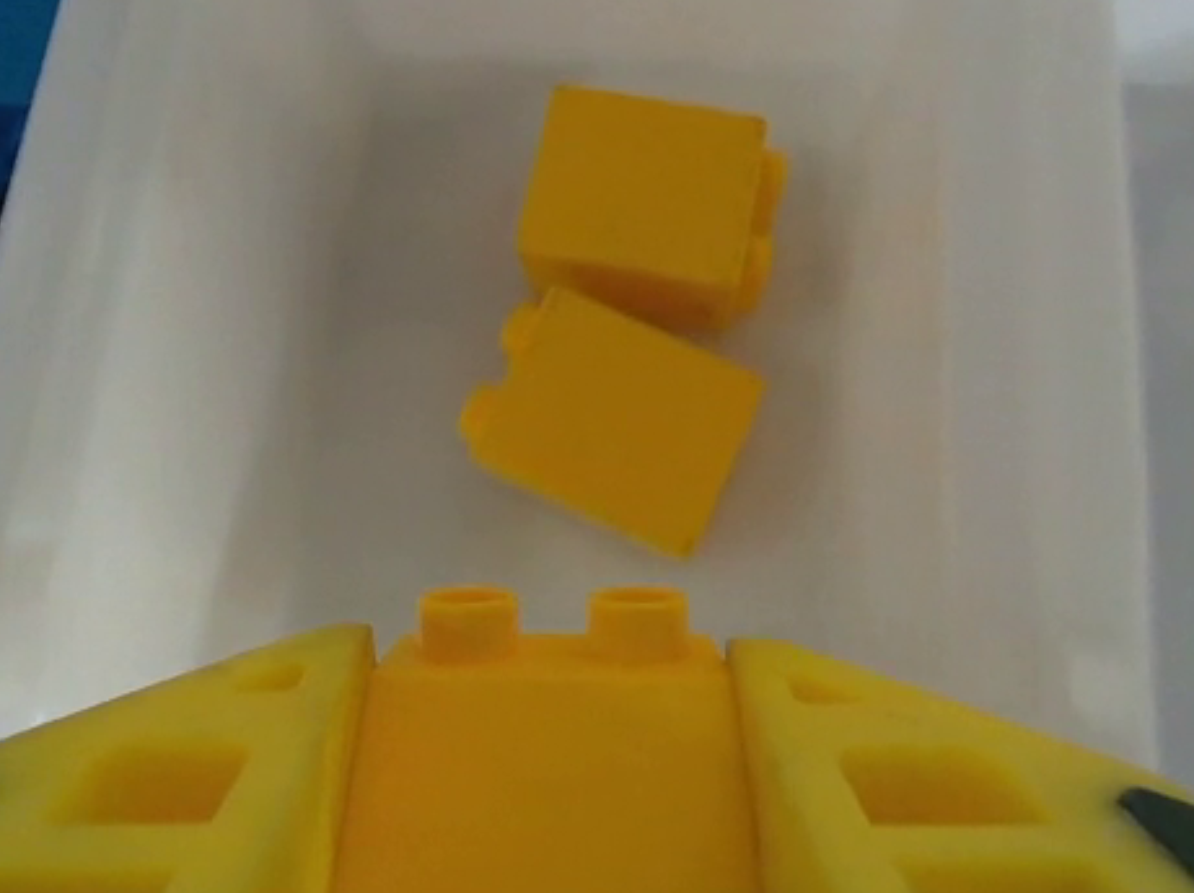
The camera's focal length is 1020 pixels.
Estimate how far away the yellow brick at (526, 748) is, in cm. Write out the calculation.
Physical size ~ 2.9 cm
Endpoints: (356, 748), (742, 748)
Apparent size = 742 - 356 = 386 px
Distance from the camera = focal length * physical size / apparent size = 1020 * 2.9 / 386 = 7.7 cm
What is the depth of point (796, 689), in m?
0.08
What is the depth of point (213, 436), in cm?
15.6
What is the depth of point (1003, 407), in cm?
11.7
